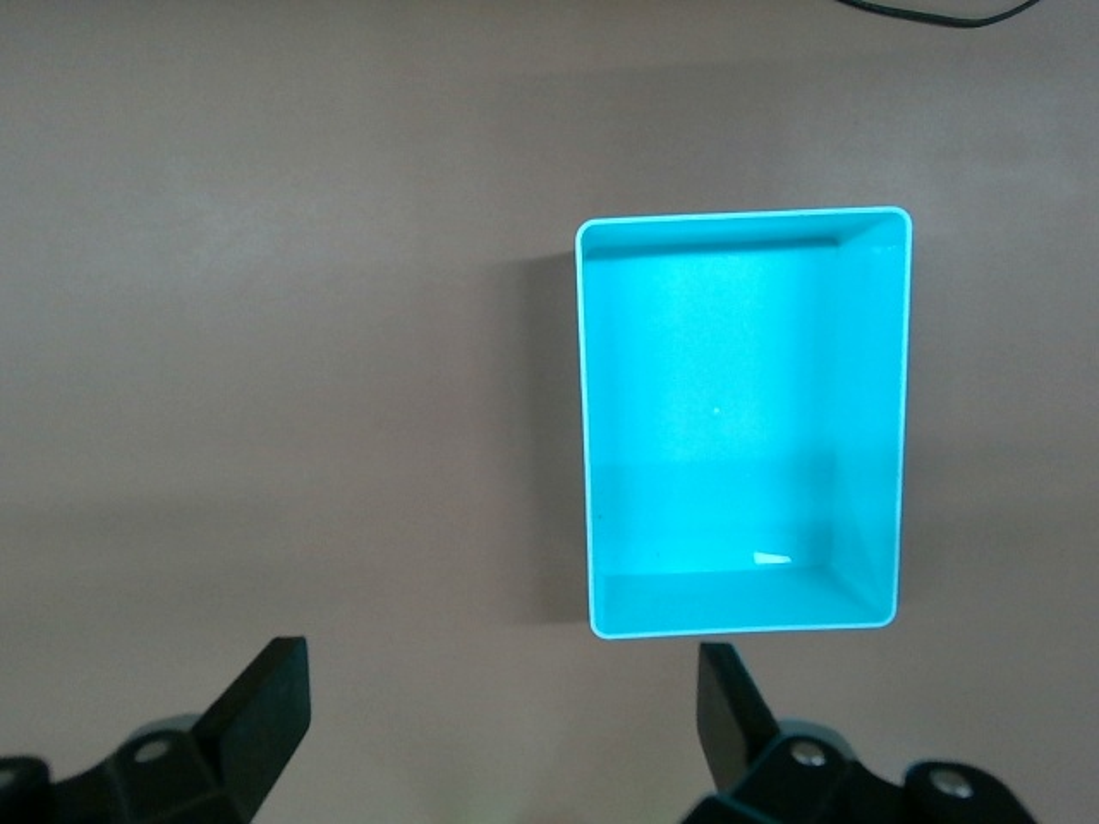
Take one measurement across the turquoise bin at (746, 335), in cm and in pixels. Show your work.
Actual size ≈ 25.3 cm
Opposite edges: (584, 429), (903, 416)
Size in the image = sqrt((903 - 584)^2 + (429 - 416)^2) = 319 px
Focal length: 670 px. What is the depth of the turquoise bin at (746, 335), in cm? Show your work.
Distance = focal length * actual size / size in the image = 670 * 25.3 / 319 = 53.1 cm
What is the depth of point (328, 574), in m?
0.61
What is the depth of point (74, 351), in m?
0.59
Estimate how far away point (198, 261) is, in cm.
57.4
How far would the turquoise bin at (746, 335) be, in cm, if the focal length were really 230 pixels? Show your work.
Distance = focal length * actual size / size in the image = 230 * 25.3 / 319 = 18.2 cm
